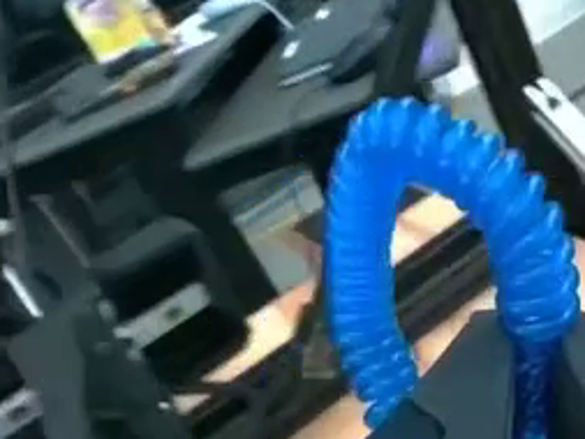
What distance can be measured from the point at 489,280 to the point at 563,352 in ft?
1.451

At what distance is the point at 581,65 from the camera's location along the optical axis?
288.2 centimetres

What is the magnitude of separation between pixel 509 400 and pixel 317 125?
78.5 cm

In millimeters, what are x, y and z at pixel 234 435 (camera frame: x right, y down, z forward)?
(-32, 132, 475)

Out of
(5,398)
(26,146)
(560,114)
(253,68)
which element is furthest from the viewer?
(253,68)

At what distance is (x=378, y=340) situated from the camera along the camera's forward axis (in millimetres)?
107

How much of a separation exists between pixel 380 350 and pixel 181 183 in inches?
33.43

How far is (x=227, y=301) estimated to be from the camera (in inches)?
12.36

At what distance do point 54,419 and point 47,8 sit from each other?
0.737m

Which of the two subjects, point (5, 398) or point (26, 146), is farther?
point (26, 146)

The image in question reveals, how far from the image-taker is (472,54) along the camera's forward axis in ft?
1.580

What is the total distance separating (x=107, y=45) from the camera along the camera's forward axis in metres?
1.326

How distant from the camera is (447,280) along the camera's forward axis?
1.700ft

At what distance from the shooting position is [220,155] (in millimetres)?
905

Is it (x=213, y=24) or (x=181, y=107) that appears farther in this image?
(x=213, y=24)

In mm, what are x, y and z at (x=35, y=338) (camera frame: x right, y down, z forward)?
(-84, 40, 279)

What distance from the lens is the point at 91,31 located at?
134.0cm

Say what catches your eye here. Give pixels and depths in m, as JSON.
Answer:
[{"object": "blue spring keychain", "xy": [532, 253], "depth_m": 0.089}]
